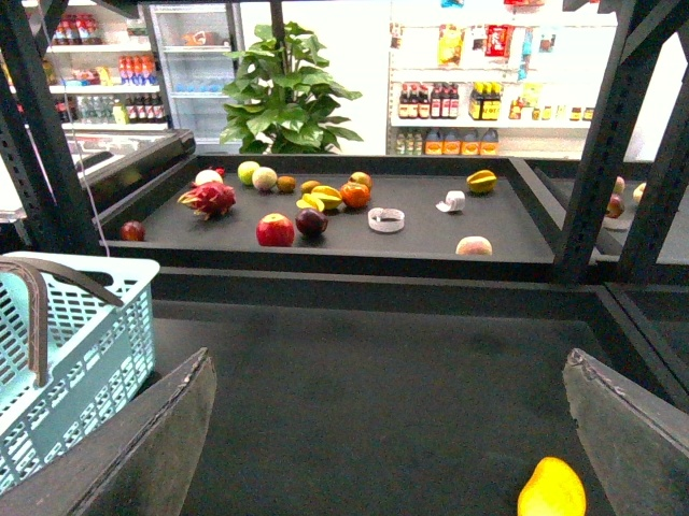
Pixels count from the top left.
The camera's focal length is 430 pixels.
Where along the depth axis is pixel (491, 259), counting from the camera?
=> Seen from the camera, pixel (491, 259) lies at a depth of 34 inches.
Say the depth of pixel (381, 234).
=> Pixel (381, 234) sits 44 inches from the camera.
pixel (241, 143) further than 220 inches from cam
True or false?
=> false
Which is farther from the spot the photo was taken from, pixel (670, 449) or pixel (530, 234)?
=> Seen from the camera, of pixel (670, 449) and pixel (530, 234) the further one is pixel (530, 234).
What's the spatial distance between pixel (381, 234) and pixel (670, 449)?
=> distance from pixel (381, 234) to pixel (670, 449) is roughly 41 inches
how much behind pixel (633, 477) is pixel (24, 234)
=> In this image, pixel (24, 234) is behind pixel (633, 477) by roughly 32 inches.
